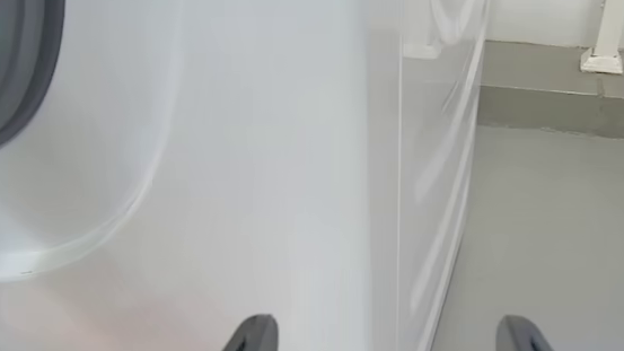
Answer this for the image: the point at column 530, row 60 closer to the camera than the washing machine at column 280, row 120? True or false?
false
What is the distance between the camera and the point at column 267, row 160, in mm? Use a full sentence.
The estimated depth of the point at column 267, row 160 from the camera is 247 millimeters.
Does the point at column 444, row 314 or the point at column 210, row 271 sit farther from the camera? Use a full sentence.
Seen from the camera, of the point at column 444, row 314 and the point at column 210, row 271 the further one is the point at column 444, row 314.
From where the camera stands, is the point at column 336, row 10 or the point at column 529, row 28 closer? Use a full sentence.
Between the point at column 336, row 10 and the point at column 529, row 28, the one more in the foreground is the point at column 336, row 10.
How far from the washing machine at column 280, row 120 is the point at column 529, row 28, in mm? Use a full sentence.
The real-world distance between the point at column 529, row 28 and the washing machine at column 280, row 120 is approximately 1017 millimeters.
